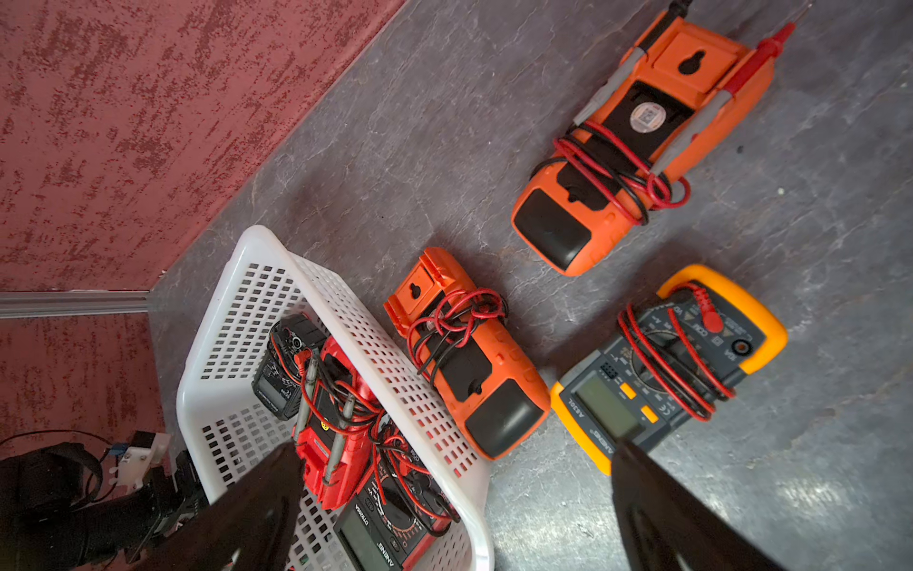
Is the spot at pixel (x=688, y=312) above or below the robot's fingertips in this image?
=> The spot at pixel (x=688, y=312) appears above the robot's fingertips in the image.
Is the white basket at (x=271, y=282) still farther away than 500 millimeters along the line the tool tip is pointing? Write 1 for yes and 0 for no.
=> 0
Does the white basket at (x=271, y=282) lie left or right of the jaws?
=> That's left.
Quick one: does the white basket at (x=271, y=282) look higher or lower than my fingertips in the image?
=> The white basket at (x=271, y=282) is higher in the image.
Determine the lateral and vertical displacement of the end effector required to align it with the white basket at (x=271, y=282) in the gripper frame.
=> Go 208 millimeters to the left and 78 millimeters down.
